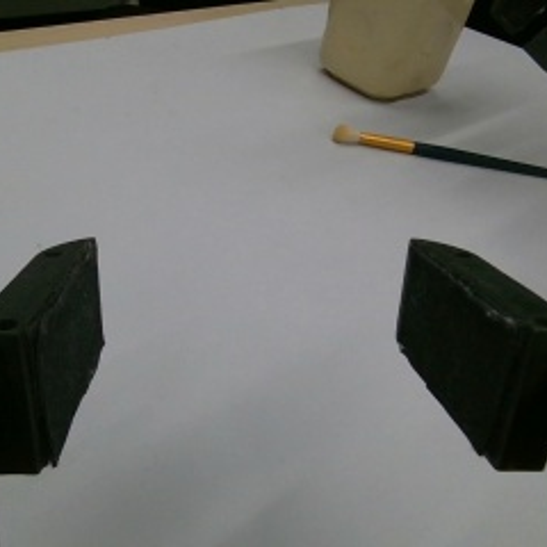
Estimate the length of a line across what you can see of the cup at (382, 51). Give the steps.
Actual span: about 9.8 cm
Edge pixels: (320, 51), (452, 51)
Span in the image = 452 - 320 = 132 px
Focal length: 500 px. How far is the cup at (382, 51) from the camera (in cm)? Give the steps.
Depth = focal length * actual span / span in the image = 500 * 9.8 / 132 = 37.1 cm
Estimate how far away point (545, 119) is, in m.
0.392
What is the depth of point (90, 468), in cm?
15.4
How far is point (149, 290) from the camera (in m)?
0.213
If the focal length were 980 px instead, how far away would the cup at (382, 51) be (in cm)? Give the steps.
Depth = focal length * actual span / span in the image = 980 * 9.8 / 132 = 72.8 cm
